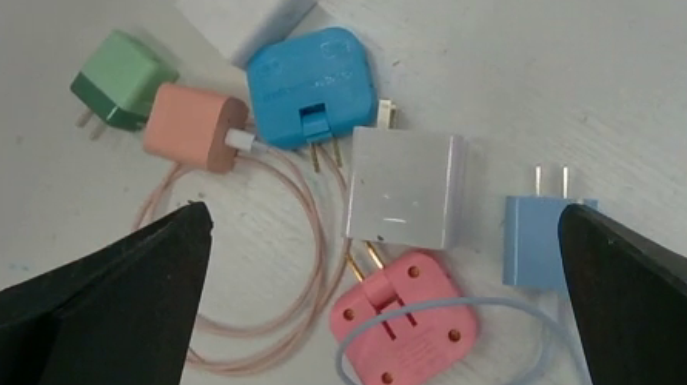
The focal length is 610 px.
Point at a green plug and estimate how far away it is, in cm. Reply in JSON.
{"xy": [120, 80], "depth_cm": 33.6}
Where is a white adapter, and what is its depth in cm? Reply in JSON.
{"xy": [407, 188], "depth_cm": 29.2}
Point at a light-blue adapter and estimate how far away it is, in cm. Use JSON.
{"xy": [535, 237], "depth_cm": 27.6}
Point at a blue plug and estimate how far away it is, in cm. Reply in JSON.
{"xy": [308, 83], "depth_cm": 31.8}
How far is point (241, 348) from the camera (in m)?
0.330
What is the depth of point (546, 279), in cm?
27.2
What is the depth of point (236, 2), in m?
0.319
